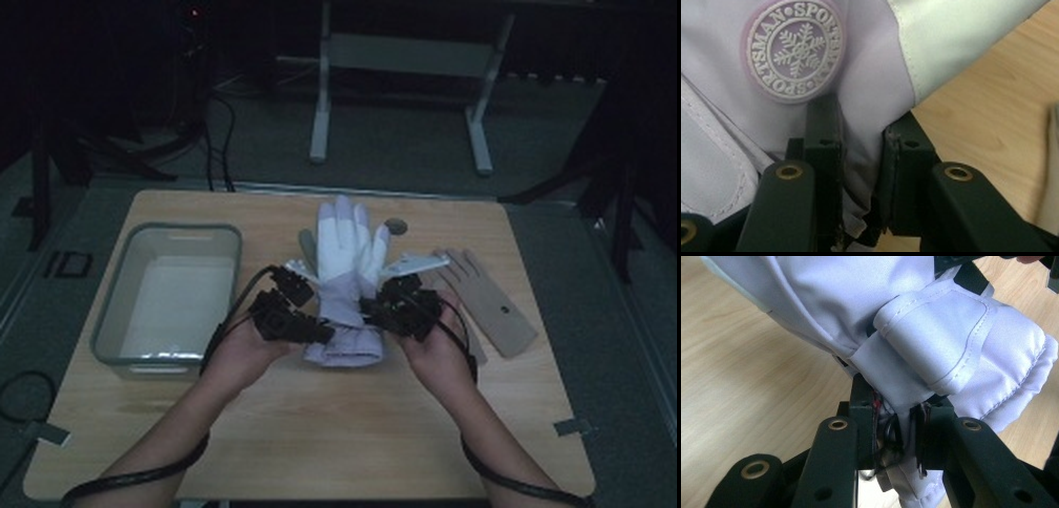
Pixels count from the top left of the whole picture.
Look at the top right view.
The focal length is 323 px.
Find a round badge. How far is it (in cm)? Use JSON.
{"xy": [794, 46], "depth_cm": 8.4}
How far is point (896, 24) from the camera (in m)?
0.082
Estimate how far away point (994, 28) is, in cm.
8.4
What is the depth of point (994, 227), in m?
0.055
